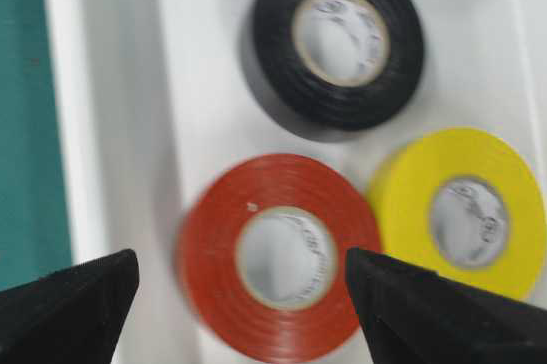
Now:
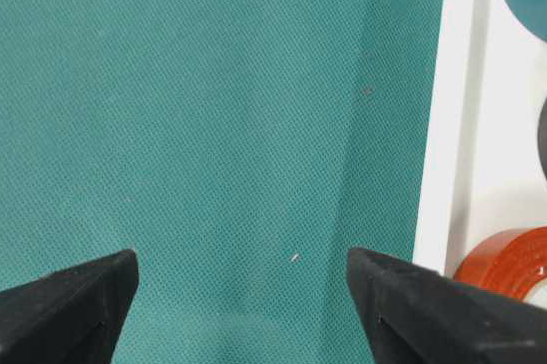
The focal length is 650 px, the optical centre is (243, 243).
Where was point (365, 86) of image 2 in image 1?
[31, 58]
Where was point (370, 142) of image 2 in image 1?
[51, 116]
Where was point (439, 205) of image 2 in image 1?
[85, 171]
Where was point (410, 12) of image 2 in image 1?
out of view
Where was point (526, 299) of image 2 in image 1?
[242, 239]
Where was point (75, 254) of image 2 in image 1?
out of view
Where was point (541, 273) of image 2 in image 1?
[252, 209]
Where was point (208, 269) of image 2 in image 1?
out of view
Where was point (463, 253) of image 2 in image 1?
[183, 206]
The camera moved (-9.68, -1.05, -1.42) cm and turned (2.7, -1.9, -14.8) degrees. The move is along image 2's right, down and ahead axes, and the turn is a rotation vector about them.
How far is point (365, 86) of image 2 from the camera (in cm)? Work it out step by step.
Match in image 1: (31, 58)
Lens distortion: small
Corrected for the turn = (31, 58) rotated by (-2.7, 1.9, 14.8) degrees = (106, 48)
Parallax in x = 106 - 365 = -259 px
Pixels from centre = 106 - 243 = -137 px
Depth = (focal length * move right - pixels from centre * move ahead) / parallax = (650 * (-9.68) - (-137) * (-1.42)) / (-259) = (-6292 - 194.54) / (-259) = -6486.54 / (-259) = 25.0 cm
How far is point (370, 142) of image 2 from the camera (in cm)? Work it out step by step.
Match in image 1: (51, 116)
Lens distortion: small
Corrected for the turn = (51, 116) rotated by (-2.7, 1.9, 14.8) degrees = (110, 107)
Parallax in x = 110 - 370 = -260 px
Pixels from centre = 110 - 243 = -133 px
Depth = (focal length * move right - pixels from centre * move ahead) / parallax = (650 * (-9.68) - (-133) * (-1.42)) / (-260) = (-6292 - 188.86) / (-260) = -6480.86 / (-260) = 24.9 cm
